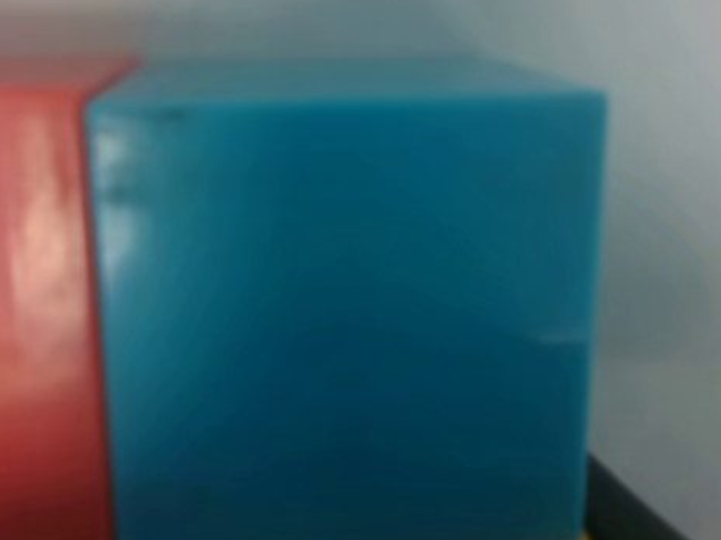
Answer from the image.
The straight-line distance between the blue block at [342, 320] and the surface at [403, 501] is 0.7 inches.
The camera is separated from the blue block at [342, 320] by 3.2 inches.
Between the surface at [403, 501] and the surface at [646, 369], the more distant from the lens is the surface at [646, 369].
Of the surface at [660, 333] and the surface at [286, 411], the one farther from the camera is the surface at [660, 333].
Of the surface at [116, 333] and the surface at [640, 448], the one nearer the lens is the surface at [116, 333].
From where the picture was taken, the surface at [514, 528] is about 3.5 inches away.
